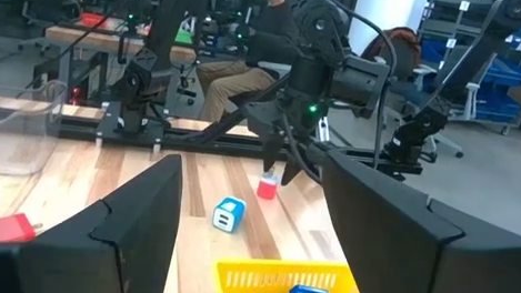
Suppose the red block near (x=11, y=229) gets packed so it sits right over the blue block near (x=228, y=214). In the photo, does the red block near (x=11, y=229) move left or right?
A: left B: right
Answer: B
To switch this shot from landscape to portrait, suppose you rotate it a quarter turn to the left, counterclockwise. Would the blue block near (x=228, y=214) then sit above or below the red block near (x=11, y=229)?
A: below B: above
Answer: B
